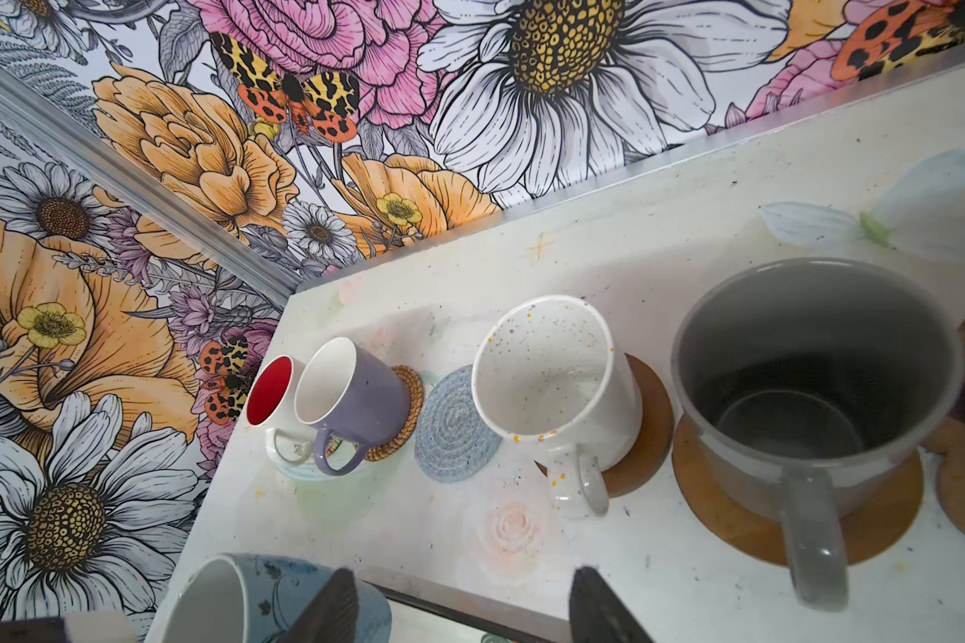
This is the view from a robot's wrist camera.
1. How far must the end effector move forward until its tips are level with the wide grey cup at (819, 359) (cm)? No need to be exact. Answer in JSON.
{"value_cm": 11}
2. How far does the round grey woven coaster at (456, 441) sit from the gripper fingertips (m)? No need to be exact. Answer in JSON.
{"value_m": 0.27}
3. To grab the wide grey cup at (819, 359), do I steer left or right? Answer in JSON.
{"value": "right"}
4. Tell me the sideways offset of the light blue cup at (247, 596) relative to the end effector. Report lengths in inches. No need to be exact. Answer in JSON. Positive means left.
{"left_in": 4}
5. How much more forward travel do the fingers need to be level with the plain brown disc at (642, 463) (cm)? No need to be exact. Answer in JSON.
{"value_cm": 15}
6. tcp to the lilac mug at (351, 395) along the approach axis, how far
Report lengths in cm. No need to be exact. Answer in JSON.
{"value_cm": 25}
